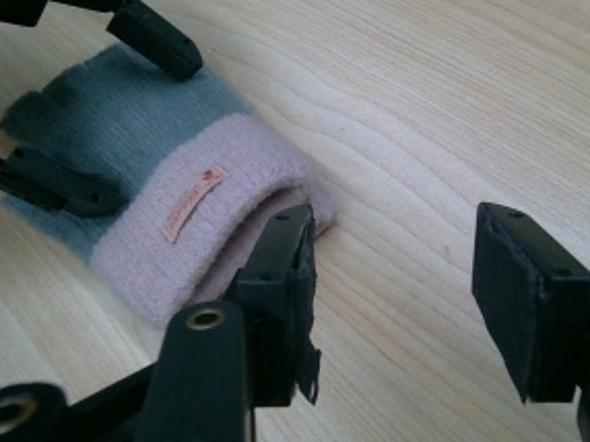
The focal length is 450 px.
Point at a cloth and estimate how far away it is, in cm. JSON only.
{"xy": [166, 135], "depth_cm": 20.4}
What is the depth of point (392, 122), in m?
0.213
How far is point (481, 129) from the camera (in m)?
0.207
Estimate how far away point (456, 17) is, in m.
0.236
